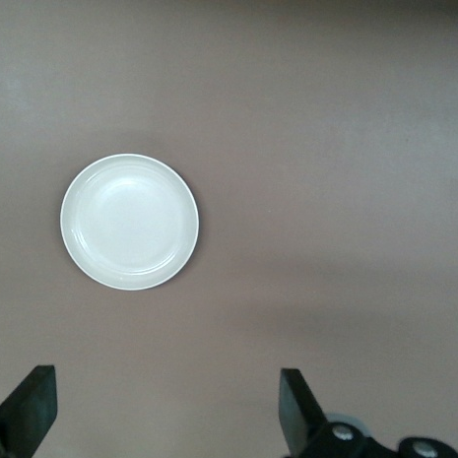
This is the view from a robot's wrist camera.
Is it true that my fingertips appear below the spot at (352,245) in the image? yes
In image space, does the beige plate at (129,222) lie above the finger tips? yes
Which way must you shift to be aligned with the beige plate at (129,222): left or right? left
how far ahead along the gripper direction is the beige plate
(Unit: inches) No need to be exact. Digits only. 16
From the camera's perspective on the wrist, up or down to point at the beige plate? up
